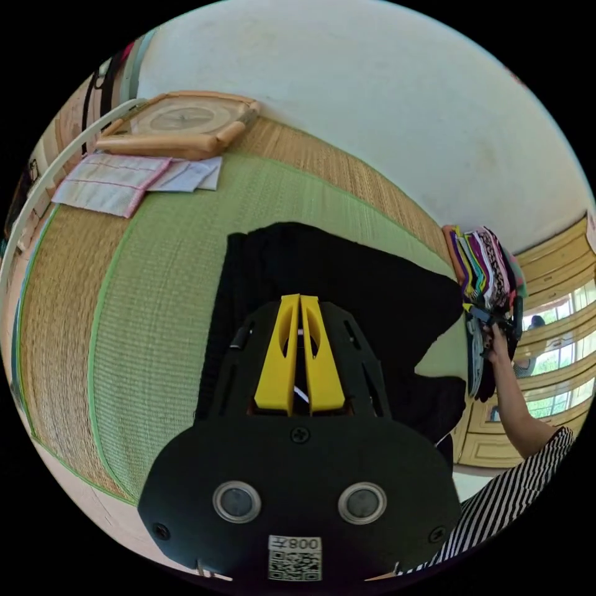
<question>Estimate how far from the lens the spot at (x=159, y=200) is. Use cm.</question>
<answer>24.7 cm</answer>
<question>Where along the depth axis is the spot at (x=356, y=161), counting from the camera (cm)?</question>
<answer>62.5 cm</answer>
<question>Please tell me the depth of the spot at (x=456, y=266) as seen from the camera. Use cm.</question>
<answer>83.3 cm</answer>
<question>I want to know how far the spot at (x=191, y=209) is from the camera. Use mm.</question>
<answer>276 mm</answer>
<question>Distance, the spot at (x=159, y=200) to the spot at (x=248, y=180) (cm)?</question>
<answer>20.8 cm</answer>
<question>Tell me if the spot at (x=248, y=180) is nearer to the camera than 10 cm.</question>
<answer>no</answer>
